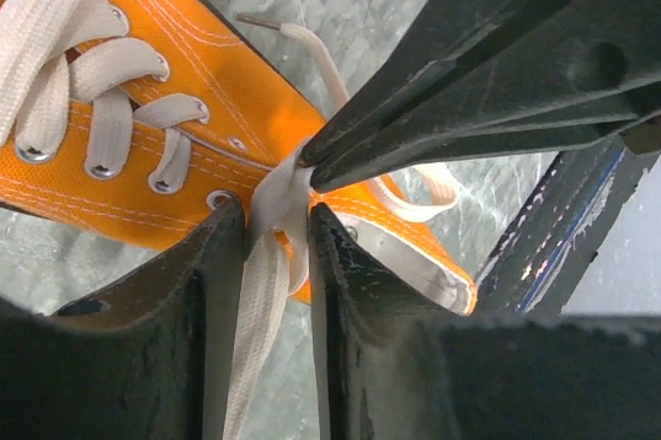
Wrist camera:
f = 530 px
Query: how far left-right is the shoe relative to the hand
(in cm) Answer in a sentence.
Result: For the fingers to line up with the shoe, the hand should shift 5.2 centimetres to the left.
